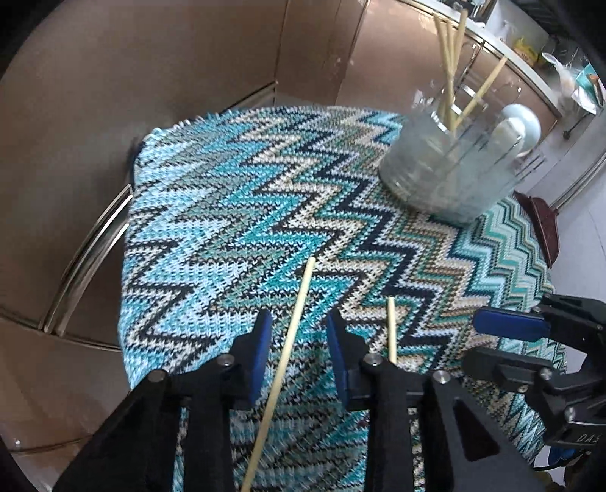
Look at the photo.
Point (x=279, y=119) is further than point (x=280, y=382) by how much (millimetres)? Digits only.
104
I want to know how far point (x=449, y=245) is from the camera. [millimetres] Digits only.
203
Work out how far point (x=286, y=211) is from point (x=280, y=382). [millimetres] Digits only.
128
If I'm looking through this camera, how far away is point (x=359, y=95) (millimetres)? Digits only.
832
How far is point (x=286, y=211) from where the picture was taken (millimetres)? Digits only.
186
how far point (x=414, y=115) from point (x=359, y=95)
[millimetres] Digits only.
918
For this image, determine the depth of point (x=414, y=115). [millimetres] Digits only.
150
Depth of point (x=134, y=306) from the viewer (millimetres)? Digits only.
135
